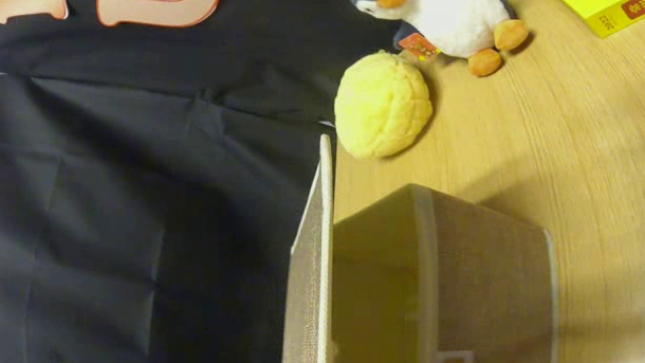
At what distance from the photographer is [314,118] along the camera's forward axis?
3.342ft

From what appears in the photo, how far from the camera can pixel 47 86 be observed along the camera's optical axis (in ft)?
2.749

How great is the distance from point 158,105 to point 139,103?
0.061 meters

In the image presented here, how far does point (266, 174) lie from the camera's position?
95.8 centimetres

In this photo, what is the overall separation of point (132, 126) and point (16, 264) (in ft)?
1.879

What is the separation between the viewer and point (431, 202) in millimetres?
194

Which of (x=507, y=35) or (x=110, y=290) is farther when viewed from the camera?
(x=110, y=290)

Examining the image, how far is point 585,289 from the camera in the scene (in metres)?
0.211

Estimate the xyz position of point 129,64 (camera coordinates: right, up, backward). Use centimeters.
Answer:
(-55.3, 42.4, -86.0)

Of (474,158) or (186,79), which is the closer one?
(474,158)

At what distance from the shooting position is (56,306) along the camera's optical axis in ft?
2.209

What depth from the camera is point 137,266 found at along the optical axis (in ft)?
2.645

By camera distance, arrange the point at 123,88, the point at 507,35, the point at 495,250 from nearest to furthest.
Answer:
1. the point at 495,250
2. the point at 507,35
3. the point at 123,88

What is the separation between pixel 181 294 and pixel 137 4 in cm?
85.7

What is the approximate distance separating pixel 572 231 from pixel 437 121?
10.55 inches

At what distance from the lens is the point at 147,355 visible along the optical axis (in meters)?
0.725

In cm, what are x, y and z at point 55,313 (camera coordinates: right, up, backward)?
(-72.5, -36.8, -66.4)

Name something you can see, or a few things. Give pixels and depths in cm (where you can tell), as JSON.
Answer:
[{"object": "bread-shaped toy", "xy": [383, 105], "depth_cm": 43.5}, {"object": "storage box", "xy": [462, 310], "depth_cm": 17.0}, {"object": "desk", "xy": [631, 160]}]
